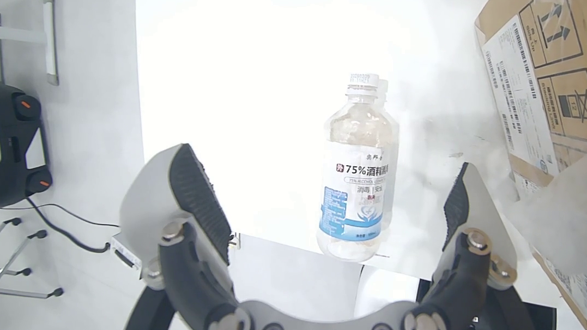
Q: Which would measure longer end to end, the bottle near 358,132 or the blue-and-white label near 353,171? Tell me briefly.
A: The bigger one is the bottle.
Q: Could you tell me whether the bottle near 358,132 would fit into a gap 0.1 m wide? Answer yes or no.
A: Yes.
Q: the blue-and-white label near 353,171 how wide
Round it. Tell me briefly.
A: 0.06 m wide.
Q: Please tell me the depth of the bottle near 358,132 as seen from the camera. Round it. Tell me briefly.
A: I'd say 0.23 m.
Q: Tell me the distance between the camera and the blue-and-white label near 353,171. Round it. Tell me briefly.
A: Looks like 0.23 m.
